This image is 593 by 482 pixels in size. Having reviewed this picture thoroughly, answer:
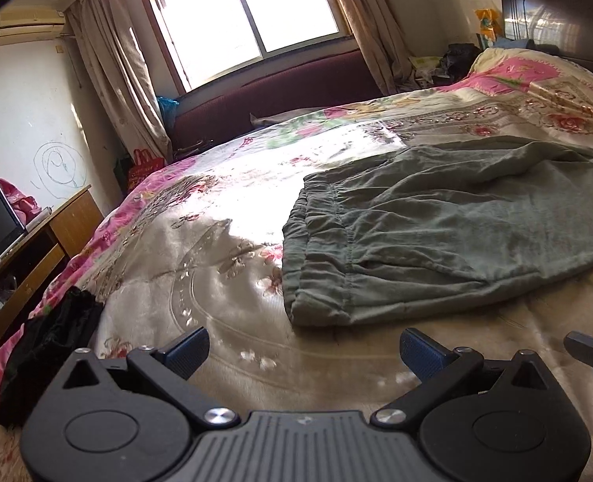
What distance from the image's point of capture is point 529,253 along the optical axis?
19.6cm

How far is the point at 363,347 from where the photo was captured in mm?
193

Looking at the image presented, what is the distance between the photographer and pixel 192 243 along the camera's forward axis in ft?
1.352

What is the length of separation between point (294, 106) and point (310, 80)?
0.234 metres

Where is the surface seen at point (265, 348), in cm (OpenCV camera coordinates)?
(-2.5, 8.5, 22.0)

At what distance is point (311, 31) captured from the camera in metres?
1.960

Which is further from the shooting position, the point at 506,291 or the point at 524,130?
the point at 524,130

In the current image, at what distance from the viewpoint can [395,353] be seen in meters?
0.180

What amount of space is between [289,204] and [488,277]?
30.4 cm

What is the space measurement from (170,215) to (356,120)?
1.892 ft

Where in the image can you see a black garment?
(42, 342)

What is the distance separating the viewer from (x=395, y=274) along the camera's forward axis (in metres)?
0.221

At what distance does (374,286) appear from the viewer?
0.704 feet

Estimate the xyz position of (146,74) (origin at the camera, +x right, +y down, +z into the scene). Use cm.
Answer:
(-122.7, -138.6, 189.2)

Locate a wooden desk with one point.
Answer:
(47, 240)

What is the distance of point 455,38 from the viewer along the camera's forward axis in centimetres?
156.1

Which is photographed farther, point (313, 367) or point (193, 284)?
point (193, 284)

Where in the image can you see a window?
[246,24]

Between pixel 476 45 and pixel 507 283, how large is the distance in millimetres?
2060

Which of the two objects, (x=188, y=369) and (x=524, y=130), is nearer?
(x=188, y=369)
